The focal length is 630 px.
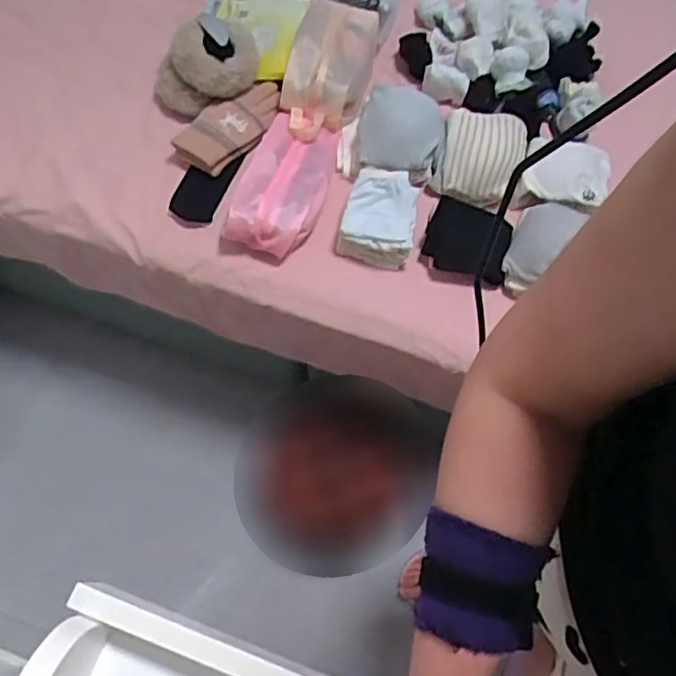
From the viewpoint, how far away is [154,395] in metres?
1.394

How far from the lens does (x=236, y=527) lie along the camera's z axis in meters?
1.421

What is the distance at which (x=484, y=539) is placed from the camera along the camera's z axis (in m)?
0.380

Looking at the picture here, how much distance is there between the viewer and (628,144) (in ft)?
3.175

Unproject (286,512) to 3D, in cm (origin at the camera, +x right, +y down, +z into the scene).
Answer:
(-10.9, 37.1, 134.4)

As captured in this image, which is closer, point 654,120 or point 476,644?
point 476,644

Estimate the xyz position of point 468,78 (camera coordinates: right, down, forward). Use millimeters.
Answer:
(211, -420, 1023)

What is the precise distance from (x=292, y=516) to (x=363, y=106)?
2.747 feet

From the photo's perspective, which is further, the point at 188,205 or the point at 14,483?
the point at 14,483

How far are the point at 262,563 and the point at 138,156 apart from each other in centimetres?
89.4

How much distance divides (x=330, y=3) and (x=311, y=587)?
118.3cm

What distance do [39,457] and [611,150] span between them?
4.180ft

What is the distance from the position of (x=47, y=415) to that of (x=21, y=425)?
58mm

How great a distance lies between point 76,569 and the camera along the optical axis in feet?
4.666

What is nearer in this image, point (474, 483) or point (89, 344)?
point (474, 483)

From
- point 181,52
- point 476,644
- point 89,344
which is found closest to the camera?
point 476,644

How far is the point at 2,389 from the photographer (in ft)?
4.401

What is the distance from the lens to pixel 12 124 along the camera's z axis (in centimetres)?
99.7

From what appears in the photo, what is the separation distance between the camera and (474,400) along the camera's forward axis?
392 millimetres

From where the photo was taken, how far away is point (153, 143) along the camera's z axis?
1.015 metres

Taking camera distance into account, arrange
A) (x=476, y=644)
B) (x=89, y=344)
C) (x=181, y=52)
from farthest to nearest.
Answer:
(x=89, y=344)
(x=181, y=52)
(x=476, y=644)

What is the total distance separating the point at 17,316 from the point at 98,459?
0.354m

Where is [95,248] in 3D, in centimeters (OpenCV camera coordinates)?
(-38.8, -14.3, 101.1)
